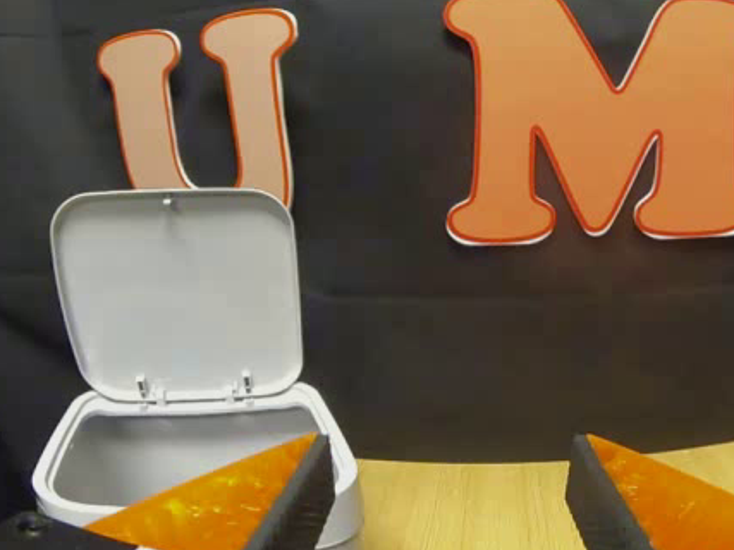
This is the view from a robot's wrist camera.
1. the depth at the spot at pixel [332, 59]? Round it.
Around 61 centimetres.
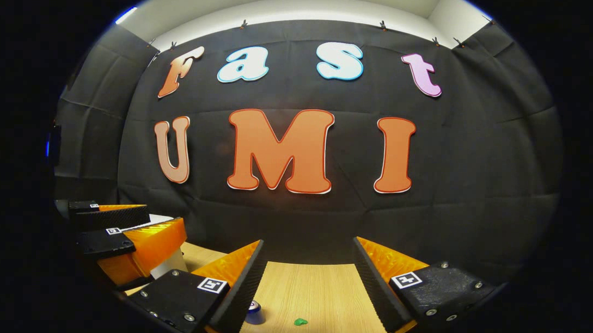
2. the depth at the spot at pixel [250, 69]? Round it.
Around 62 centimetres.
